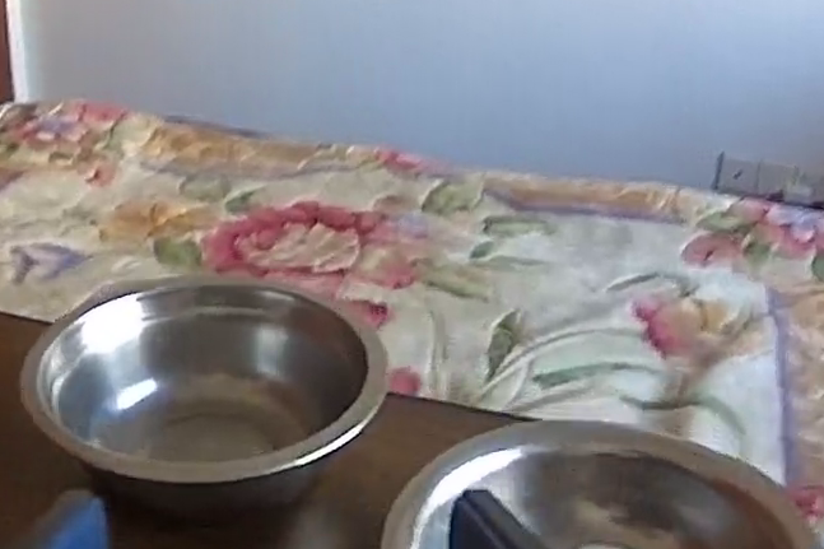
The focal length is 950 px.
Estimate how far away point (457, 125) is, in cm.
200.6
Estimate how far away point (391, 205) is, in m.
1.207
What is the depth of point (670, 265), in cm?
104.8
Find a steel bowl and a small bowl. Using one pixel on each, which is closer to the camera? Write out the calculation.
Steel bowl: at (578, 485), depth ~ 27.7 cm
Small bowl: at (203, 394), depth ~ 36.1 cm
Depths: 27.7 < 36.1
Closer to the camera: steel bowl
